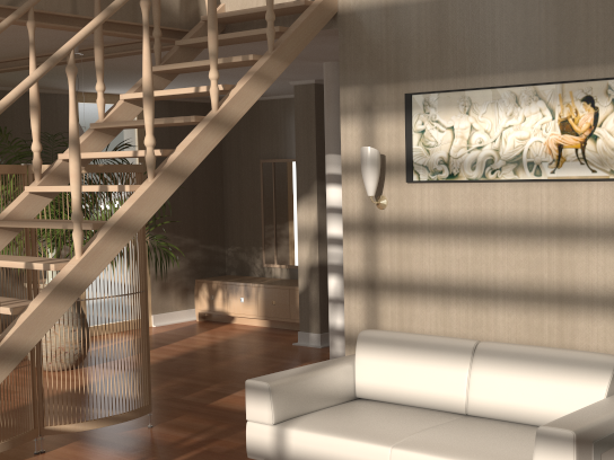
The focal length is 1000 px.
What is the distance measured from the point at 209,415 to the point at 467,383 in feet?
7.77

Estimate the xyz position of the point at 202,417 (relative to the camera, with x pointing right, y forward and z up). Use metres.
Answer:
(-0.67, 6.54, -1.22)

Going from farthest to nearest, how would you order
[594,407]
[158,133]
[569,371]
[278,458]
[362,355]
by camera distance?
[158,133], [362,355], [278,458], [569,371], [594,407]

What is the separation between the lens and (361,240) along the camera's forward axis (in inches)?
227

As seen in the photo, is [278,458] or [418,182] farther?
[418,182]

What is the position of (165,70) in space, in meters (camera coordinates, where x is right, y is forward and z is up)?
(-0.81, 5.88, 0.92)

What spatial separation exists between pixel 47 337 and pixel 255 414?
3784 mm

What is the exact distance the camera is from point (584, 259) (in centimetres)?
482

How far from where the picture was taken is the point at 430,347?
493cm

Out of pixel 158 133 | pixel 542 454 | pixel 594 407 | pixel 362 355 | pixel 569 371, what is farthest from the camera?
pixel 158 133

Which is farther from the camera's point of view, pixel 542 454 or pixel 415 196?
pixel 415 196

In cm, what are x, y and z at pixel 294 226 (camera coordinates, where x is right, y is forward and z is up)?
(-13, 1065, 4)

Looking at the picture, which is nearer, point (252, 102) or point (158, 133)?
point (252, 102)

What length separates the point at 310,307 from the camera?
29.9 ft

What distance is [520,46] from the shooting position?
500cm

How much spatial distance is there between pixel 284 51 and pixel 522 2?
1302 millimetres

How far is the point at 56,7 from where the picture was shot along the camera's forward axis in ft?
18.6

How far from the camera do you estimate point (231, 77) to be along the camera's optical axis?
8.61m

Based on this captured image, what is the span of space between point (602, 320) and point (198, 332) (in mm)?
5996

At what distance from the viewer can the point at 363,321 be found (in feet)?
19.0

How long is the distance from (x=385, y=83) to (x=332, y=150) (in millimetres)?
1980

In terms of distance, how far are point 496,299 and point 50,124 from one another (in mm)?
5824

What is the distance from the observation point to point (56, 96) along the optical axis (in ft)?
32.0
